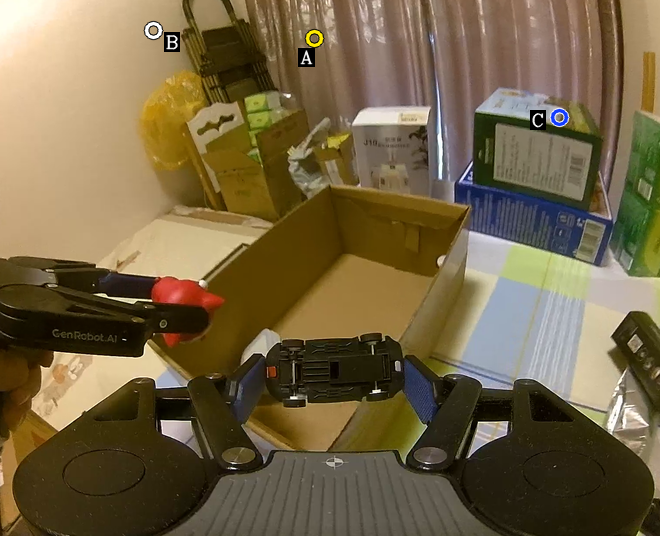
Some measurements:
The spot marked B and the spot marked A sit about 85.8 centimeters from each other.
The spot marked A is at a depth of 142.9 centimeters.
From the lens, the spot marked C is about 37.4 centimeters away.
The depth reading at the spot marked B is 115.2 centimeters.
